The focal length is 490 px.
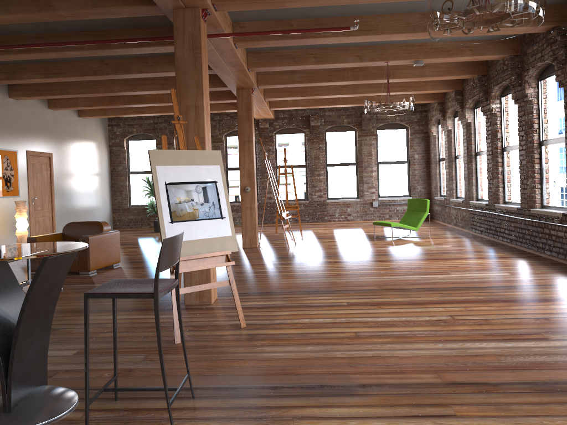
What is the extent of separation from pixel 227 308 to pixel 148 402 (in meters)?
2.09

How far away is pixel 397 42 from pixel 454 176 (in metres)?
5.31

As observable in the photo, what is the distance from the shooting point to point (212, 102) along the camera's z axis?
1109cm

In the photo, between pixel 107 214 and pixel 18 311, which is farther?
pixel 107 214

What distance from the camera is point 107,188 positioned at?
1432cm

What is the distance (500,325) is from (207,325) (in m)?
2.48

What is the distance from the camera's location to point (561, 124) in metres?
7.04

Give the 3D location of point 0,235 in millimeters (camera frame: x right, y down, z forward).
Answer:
(-5369, 865, 9299)

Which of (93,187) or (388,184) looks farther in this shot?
(388,184)

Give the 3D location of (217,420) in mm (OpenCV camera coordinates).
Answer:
(-349, 1218, 2585)

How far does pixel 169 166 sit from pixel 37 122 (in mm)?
7954

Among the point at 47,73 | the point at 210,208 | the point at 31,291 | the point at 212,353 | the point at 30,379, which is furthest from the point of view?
the point at 47,73

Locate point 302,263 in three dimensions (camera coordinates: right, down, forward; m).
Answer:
(0.29, 1.12, 7.45)

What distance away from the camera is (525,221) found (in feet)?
25.9

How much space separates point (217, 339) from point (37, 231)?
8202 millimetres

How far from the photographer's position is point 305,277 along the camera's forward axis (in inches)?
251

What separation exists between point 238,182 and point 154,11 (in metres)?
9.42

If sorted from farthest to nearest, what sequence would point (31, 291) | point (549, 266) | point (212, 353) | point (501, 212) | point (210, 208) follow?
point (501, 212), point (549, 266), point (210, 208), point (212, 353), point (31, 291)

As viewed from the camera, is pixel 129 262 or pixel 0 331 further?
pixel 129 262

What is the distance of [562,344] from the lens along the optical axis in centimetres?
354

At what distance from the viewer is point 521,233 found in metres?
8.03

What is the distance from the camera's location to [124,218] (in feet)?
47.8

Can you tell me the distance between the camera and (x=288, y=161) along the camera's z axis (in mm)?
14459
